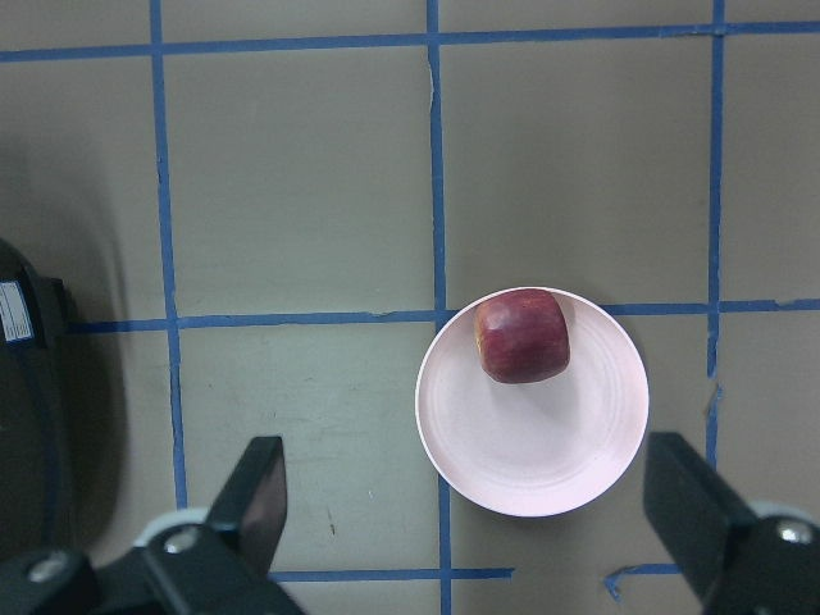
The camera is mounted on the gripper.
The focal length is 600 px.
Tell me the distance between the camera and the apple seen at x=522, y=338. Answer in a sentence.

The apple seen at x=522, y=338 is at a depth of 17.8 inches.

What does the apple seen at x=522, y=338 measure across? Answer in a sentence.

To grasp the apple seen at x=522, y=338, the gripper must open about 2.7 inches.

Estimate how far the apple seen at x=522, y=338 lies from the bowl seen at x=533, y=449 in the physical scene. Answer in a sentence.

The estimated distance from the apple seen at x=522, y=338 to the bowl seen at x=533, y=449 is 5.2 inches.

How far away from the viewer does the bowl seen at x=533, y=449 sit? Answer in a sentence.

The z-distance from the camera to the bowl seen at x=533, y=449 is 21.0 inches.

